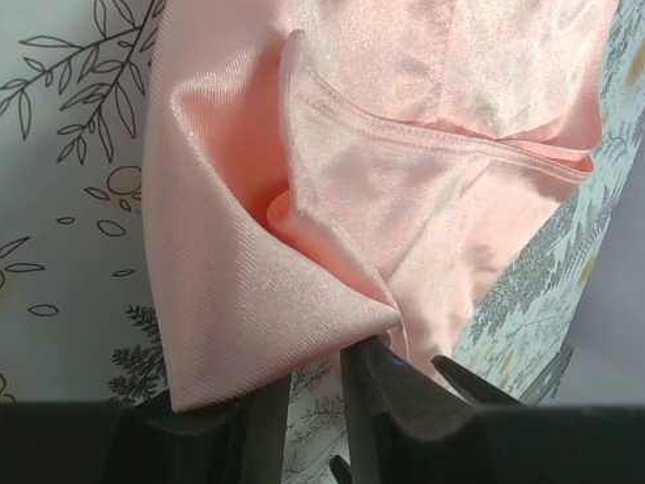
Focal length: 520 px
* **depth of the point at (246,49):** 117 millimetres.
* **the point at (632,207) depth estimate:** 543 millimetres.
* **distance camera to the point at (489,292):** 324 millimetres.
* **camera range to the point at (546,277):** 418 millimetres.
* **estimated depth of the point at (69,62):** 92 millimetres.
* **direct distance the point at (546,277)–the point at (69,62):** 403 millimetres.
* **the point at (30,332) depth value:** 106 millimetres.
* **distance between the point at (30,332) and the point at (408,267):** 146 millimetres.
